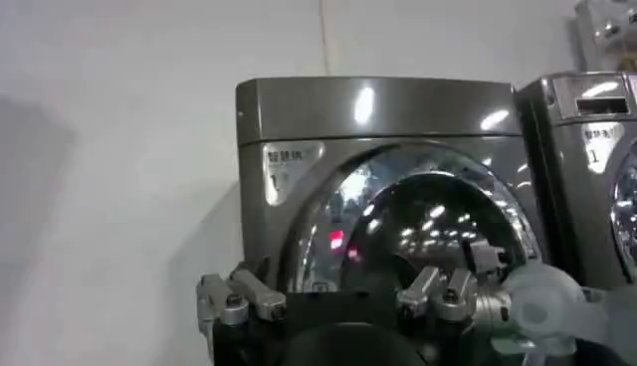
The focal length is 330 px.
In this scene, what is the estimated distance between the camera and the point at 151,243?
1262 mm

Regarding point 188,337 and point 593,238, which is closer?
point 593,238

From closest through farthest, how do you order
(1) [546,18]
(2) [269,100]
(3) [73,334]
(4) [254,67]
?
1. (2) [269,100]
2. (3) [73,334]
3. (4) [254,67]
4. (1) [546,18]

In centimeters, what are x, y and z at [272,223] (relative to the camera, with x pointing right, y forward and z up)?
(-8.8, 61.2, -6.7)

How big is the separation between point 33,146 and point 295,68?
1121mm

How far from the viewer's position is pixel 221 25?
1551 mm

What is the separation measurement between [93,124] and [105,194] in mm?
299

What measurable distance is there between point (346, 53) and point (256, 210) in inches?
51.58

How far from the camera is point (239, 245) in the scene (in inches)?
52.59

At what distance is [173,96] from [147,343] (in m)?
0.99

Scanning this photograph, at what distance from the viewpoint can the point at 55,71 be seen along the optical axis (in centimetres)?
134.0

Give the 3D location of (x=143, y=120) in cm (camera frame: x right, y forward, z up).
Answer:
(-73.6, 137.0, 27.9)

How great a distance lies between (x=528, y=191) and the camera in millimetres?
755

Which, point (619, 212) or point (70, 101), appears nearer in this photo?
point (619, 212)

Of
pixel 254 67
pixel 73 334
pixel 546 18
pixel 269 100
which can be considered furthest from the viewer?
pixel 546 18

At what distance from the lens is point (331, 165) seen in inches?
25.66

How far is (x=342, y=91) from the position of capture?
684 millimetres

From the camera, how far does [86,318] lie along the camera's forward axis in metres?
1.16

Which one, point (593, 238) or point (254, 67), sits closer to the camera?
point (593, 238)

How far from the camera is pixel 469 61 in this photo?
72.66 inches

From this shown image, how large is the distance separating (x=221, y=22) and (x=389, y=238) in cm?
138.2

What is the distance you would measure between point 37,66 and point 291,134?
4.414 feet

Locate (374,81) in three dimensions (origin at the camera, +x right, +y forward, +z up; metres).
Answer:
(0.118, 0.703, 0.228)
